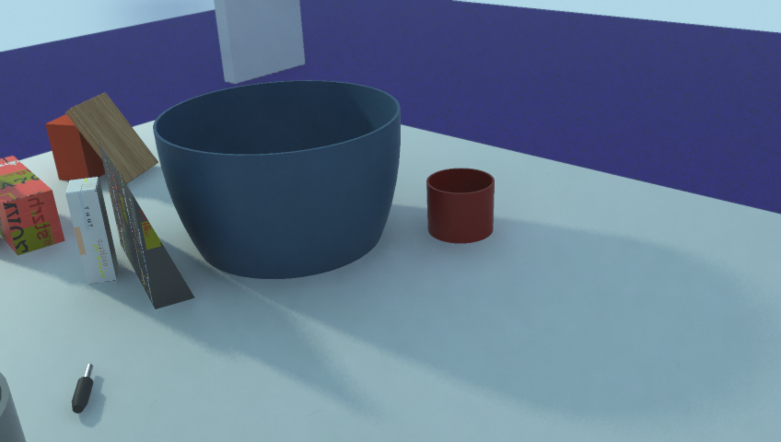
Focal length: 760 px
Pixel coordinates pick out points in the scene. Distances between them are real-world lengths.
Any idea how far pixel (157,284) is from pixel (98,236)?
7.2 cm.
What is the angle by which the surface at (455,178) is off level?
90 deg.
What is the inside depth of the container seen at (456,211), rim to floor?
3.8 cm.
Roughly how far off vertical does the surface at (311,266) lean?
21 deg.
